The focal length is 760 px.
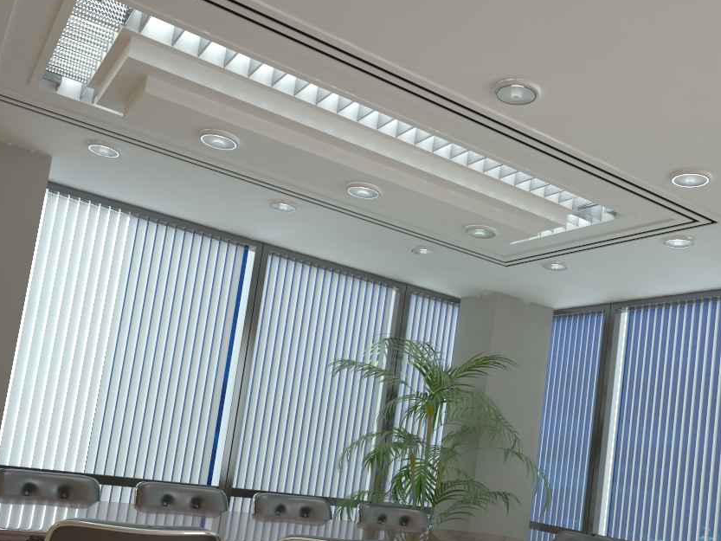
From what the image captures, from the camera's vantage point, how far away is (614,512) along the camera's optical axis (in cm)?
688

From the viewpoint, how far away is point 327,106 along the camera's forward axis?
431 cm

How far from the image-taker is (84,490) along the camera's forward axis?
15.6ft

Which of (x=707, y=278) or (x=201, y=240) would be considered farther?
(x=201, y=240)

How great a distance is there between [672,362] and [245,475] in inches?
160

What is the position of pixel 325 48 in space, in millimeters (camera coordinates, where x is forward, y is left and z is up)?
(3660, 154, 997)

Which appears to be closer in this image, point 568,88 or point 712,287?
point 568,88

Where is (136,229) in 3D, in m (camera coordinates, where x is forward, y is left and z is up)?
(6.78, 1.93, 0.34)

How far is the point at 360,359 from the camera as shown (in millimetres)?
7682

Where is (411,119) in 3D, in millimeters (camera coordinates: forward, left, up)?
(4252, -278, 801)

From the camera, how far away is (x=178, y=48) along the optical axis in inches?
154

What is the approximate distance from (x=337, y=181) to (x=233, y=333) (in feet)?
9.01

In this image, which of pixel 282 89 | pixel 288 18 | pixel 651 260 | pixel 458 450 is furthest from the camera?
pixel 458 450

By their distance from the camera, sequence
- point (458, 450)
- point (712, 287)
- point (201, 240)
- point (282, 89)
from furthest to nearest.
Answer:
point (458, 450)
point (201, 240)
point (712, 287)
point (282, 89)

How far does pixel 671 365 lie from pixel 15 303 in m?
5.48

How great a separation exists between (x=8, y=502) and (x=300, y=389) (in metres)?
3.74

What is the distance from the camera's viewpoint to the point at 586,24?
10.4ft

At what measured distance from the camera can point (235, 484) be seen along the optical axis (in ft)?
22.5

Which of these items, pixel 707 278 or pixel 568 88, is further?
pixel 707 278

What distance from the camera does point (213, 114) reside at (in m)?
4.16

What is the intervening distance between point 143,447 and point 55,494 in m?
1.77

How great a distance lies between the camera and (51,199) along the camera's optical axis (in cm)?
643

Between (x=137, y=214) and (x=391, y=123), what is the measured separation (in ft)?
9.85
